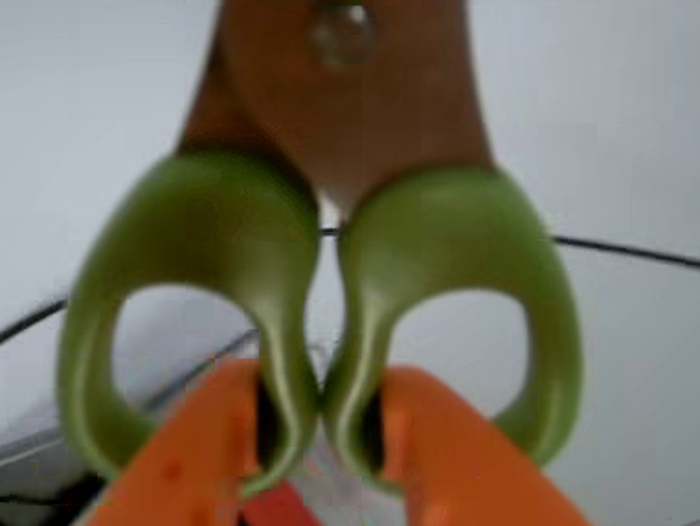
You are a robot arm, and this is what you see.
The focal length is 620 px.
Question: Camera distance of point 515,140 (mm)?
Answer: 510

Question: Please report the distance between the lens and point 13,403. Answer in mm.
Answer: 444

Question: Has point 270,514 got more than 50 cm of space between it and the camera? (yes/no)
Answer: Yes.

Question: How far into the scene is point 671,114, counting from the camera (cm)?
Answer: 42.3

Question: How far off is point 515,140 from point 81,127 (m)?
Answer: 0.343

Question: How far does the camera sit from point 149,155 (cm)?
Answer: 34.3

